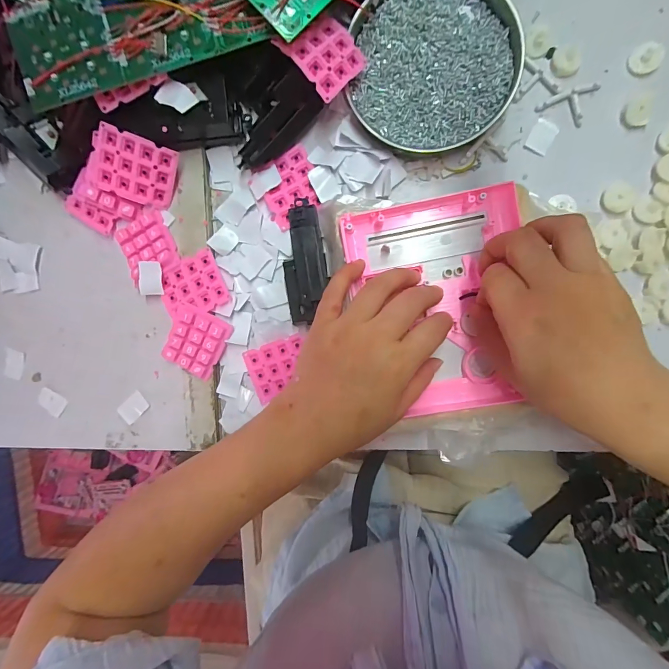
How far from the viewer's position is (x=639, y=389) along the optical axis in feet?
0.62

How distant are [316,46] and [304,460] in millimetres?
299

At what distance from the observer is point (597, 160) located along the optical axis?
28.7 centimetres

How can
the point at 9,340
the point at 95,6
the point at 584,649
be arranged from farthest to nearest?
the point at 9,340
the point at 95,6
the point at 584,649

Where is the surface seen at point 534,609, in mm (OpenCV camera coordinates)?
(127, 174, 219)

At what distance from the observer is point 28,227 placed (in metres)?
0.33

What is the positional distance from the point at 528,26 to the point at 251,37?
0.729 ft

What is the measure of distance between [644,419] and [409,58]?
30.4cm

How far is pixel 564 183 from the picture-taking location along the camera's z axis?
0.955 ft

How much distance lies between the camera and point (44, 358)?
13.39 inches

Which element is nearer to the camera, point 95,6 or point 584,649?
point 584,649

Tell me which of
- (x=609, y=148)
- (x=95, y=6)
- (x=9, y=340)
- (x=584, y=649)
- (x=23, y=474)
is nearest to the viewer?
(x=584, y=649)

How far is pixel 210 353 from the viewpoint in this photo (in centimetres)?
30.8

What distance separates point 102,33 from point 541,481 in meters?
0.56

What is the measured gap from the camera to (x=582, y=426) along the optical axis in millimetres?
198

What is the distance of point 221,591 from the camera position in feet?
2.66

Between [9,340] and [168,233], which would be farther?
[9,340]

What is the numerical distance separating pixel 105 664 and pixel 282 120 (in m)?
0.38

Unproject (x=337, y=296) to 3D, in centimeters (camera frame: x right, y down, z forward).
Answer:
(0.2, -2.7, 25.1)

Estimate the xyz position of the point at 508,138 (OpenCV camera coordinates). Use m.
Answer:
(0.146, -0.166, 0.292)

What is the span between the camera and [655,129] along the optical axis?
0.913ft

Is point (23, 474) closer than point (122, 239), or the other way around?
point (122, 239)

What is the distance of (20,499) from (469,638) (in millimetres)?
1293
